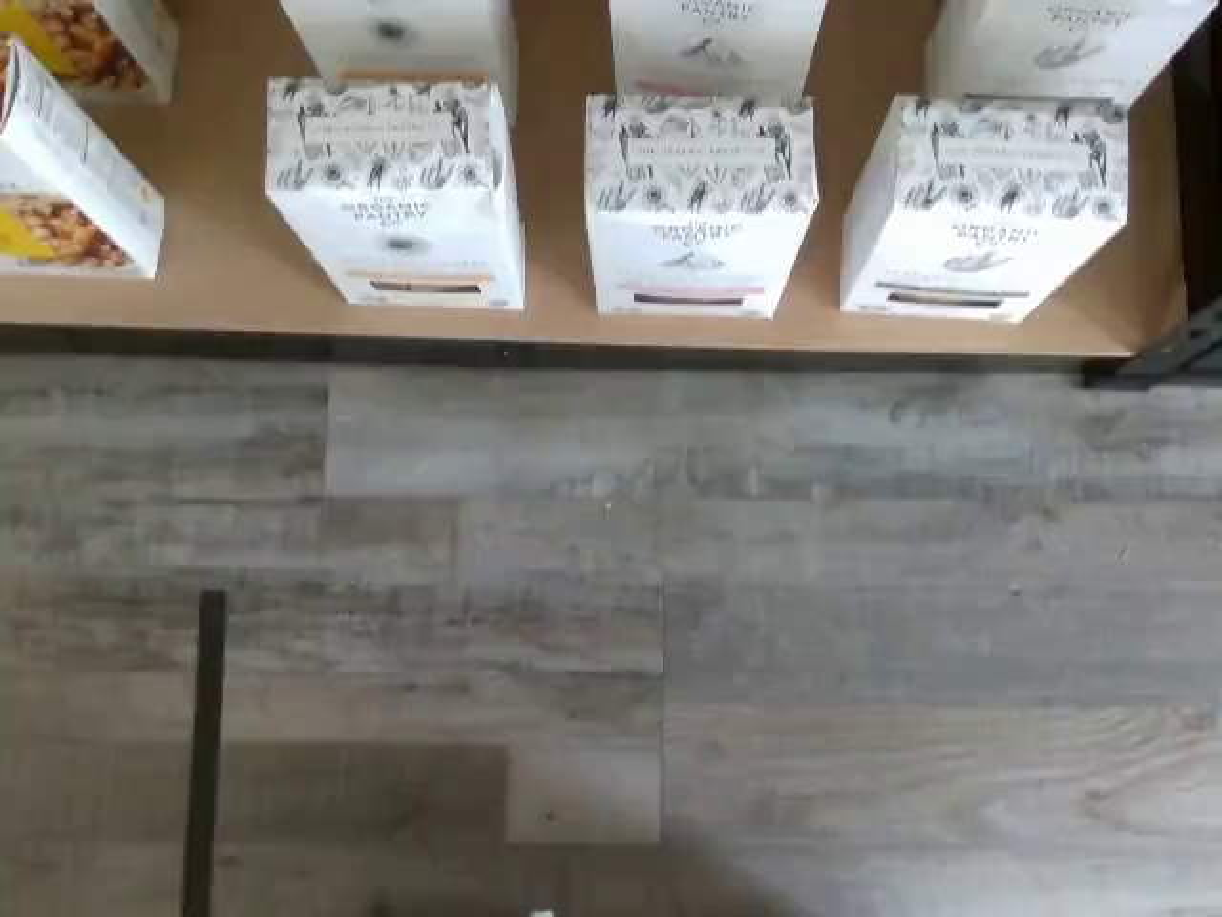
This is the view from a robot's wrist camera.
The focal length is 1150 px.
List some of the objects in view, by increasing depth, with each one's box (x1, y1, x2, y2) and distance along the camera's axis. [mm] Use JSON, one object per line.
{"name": "white cardboard box", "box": [842, 96, 1128, 323], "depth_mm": 598}
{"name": "white cardboard box", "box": [586, 96, 819, 319], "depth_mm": 601}
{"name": "white cardboard box", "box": [265, 78, 525, 309], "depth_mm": 604}
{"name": "white cardboard box", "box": [0, 40, 164, 277], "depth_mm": 669}
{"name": "white cardboard box", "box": [926, 0, 1216, 105], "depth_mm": 679}
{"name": "white cardboard box", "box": [611, 0, 825, 101], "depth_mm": 681}

